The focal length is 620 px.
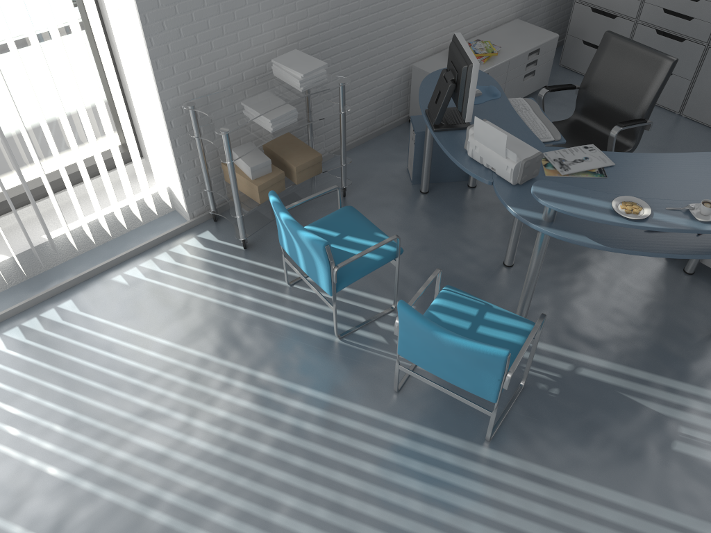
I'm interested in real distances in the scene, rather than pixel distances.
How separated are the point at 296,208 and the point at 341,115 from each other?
28.0 inches

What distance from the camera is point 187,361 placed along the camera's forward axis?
3.18m

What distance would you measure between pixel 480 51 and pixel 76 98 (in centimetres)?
281

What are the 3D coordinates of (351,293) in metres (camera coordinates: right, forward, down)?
(-0.02, 3.52, 0.15)

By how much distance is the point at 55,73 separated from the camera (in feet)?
11.4

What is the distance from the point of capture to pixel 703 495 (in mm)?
2653

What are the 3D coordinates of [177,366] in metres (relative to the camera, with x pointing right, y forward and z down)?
(-0.91, 3.16, 0.51)

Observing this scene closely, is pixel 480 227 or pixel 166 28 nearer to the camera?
pixel 166 28

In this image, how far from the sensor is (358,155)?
4.52 metres

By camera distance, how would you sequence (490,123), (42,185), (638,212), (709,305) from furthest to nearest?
(42,185) > (709,305) > (490,123) > (638,212)

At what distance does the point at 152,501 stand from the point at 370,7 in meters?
3.17

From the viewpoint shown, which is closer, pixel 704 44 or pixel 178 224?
pixel 178 224

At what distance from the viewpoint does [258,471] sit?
274 cm

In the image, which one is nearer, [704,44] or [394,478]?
[394,478]

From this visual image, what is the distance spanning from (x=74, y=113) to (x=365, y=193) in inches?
73.5

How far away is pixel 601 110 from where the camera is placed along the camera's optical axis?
3.92 m

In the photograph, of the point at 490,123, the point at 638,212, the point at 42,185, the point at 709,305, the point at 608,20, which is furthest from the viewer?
the point at 608,20

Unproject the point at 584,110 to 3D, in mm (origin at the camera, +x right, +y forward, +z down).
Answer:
(1506, 4042, -1028)

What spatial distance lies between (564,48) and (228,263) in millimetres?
3634

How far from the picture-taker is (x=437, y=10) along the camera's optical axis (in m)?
4.45

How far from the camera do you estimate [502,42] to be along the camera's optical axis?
15.6 ft

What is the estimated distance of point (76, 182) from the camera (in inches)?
151

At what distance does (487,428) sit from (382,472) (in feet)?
1.79
